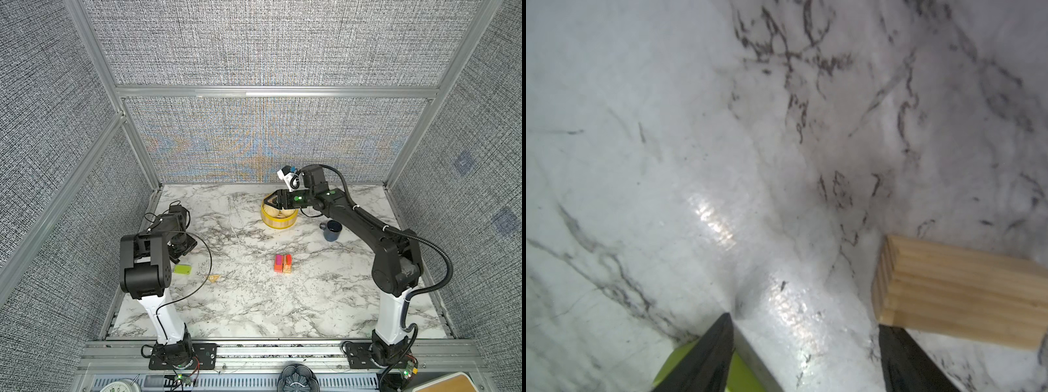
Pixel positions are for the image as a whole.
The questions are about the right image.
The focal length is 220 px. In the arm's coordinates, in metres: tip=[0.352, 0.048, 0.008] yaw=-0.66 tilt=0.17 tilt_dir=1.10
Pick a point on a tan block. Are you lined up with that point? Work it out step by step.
Tan block: at (967, 294)
Spot straight below the gripper: (803, 317)
Gap right in the picture ≈ 0.057 m
Gap up in the picture ≈ 0.025 m
Picture right, in the arm's axes = (cos(yaw), sin(yaw)) = (cos(-0.66), sin(-0.66)) = (0.790, -0.613)
Picture up, in the arm's axes = (-sin(yaw), cos(yaw)) = (0.613, 0.790)
Move = gap right × picture right + gap up × picture up = 0.057 × (0.790, -0.613) + 0.025 × (0.613, 0.790) = (0.060, -0.015) m
Goal = tip + move = (0.352, 0.048) + (0.060, -0.015) = (0.412, 0.033) m
Distance to move = √(0.060² + (-0.015)²) = 0.062 m
Lined up (within 0.02 m)? 0.062 ≥ 0.02, so no
